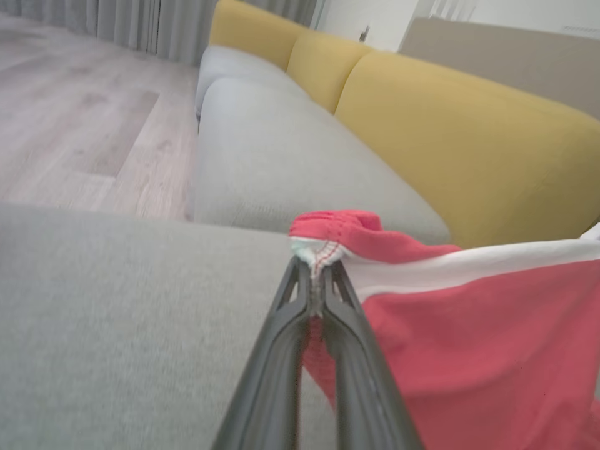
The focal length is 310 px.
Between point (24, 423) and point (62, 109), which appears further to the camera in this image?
point (62, 109)

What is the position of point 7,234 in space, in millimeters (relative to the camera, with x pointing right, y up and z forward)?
(-252, -8, 264)

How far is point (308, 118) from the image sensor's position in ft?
3.409

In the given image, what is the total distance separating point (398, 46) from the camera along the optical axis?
1703mm

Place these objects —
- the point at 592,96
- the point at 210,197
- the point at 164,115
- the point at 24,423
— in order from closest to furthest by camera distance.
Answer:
the point at 24,423, the point at 210,197, the point at 592,96, the point at 164,115

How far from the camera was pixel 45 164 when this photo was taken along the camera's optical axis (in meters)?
1.004

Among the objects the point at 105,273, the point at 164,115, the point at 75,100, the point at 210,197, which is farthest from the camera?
the point at 164,115

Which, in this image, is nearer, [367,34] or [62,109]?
[62,109]

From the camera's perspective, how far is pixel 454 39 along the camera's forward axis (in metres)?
1.318

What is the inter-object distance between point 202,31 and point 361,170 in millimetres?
3095

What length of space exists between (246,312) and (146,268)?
99mm

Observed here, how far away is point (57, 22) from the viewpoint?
277.0 centimetres

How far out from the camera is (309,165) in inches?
26.70

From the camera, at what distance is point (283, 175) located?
23.95 inches

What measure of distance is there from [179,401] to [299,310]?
157 mm

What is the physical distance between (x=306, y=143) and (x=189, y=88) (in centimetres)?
198.7

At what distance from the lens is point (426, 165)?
0.908m

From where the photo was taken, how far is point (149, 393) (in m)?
0.184

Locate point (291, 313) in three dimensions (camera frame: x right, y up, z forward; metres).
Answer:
(-0.002, -0.022, 0.077)

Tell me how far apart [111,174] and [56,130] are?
37.7 centimetres

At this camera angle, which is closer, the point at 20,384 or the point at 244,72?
the point at 20,384

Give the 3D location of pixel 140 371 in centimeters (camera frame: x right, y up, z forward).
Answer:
(-10.2, -9.4, 19.4)

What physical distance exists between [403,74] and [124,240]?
1.136 metres
